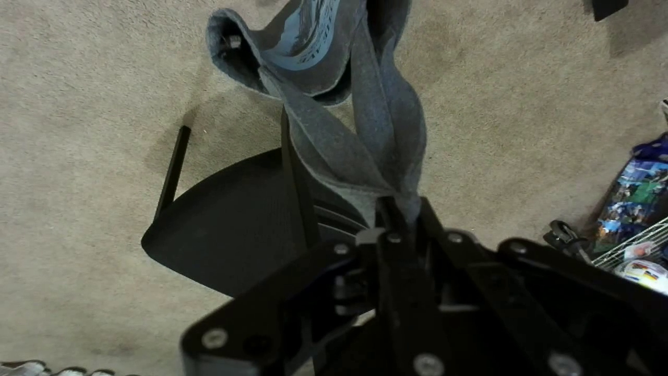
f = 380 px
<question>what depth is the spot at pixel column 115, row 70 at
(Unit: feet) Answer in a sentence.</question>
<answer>The spot at pixel column 115, row 70 sits about 3.3 feet away.</answer>
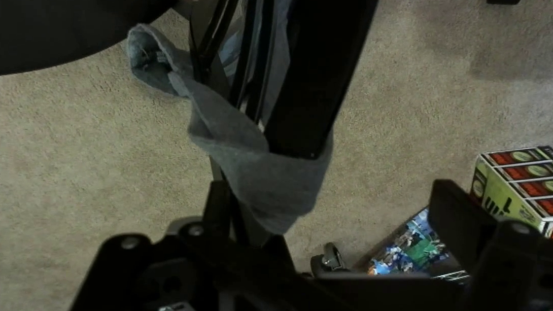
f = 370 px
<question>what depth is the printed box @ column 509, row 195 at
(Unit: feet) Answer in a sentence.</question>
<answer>The printed box @ column 509, row 195 sits about 3.6 feet away.</answer>
